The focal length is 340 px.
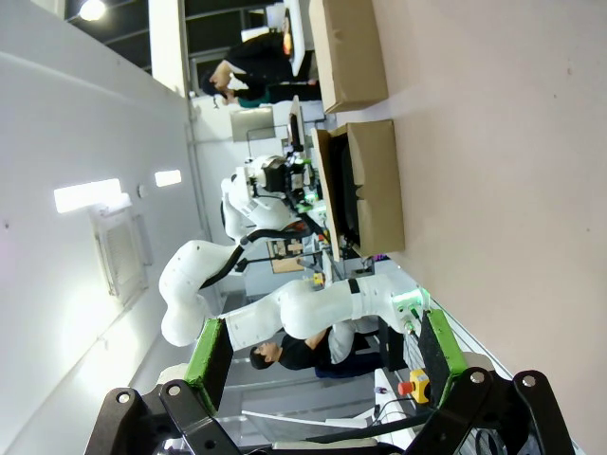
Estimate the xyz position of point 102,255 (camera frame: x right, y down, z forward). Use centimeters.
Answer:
(-160.6, 17.2, 244.1)

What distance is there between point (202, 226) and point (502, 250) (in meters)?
5.75

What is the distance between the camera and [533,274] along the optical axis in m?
0.27

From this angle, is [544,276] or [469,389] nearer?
[469,389]

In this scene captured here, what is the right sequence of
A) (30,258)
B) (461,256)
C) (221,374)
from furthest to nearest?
(30,258)
(461,256)
(221,374)

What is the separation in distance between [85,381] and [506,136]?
2567 millimetres

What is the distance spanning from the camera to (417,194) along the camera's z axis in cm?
52.8

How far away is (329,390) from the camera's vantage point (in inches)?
146.29

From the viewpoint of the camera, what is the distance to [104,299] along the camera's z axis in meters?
2.39

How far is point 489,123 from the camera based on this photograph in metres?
0.30

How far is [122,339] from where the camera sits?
8.289 feet

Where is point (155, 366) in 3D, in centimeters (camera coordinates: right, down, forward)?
(-143.8, 128.0, 296.4)

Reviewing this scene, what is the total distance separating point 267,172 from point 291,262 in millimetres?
2631

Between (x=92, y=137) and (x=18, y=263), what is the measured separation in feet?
4.64

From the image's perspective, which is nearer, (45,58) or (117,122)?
(45,58)

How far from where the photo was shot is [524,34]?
0.21m

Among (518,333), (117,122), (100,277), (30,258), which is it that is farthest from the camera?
(117,122)

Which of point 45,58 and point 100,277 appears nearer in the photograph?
point 45,58

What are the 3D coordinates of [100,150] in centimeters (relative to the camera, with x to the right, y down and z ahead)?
(-179.5, -73.8, 261.9)

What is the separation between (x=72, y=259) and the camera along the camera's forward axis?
6.719 ft

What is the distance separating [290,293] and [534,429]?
32.99 inches

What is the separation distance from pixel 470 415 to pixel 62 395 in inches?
92.88

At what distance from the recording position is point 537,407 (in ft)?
0.26
